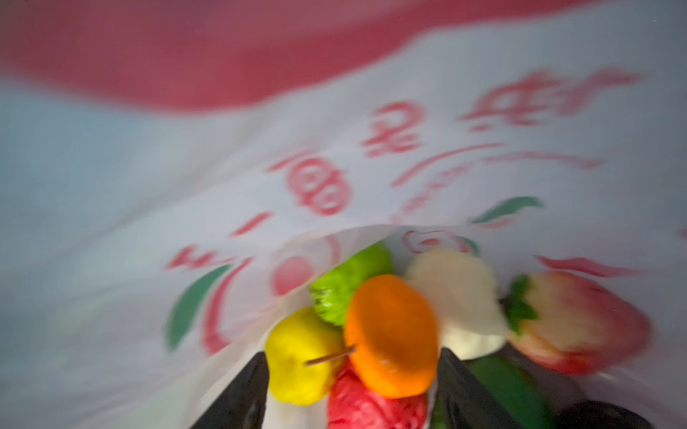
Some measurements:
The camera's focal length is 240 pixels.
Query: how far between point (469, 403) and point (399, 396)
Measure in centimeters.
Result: distance from point (469, 403) to point (399, 396) is roughly 6.8 centimeters
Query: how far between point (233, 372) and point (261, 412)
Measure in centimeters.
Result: distance from point (233, 372) to point (261, 412) is roughly 15.6 centimeters
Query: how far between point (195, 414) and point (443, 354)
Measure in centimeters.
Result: distance from point (195, 414) to point (443, 354) is roughly 23.0 centimeters
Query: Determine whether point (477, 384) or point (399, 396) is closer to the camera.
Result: Measured from the camera, the closer of point (477, 384) and point (399, 396) is point (477, 384).
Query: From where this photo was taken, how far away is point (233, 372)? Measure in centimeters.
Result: Measured from the camera, point (233, 372) is 21.1 centimeters away.
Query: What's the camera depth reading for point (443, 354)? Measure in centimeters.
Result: In camera coordinates, point (443, 354) has a depth of 8.8 centimeters.
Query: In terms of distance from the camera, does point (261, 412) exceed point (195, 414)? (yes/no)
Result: no
